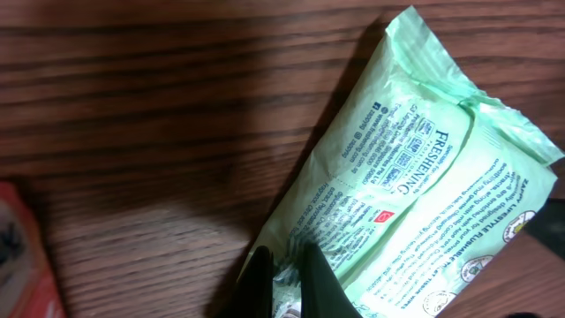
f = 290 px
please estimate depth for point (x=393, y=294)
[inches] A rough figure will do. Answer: 4 inches
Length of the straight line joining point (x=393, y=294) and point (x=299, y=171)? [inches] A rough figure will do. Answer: 2 inches
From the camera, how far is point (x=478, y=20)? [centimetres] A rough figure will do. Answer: 9 centimetres
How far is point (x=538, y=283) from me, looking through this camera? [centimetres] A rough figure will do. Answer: 18 centimetres
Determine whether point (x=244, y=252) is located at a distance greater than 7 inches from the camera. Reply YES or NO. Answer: NO
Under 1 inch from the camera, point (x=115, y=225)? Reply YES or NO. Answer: NO
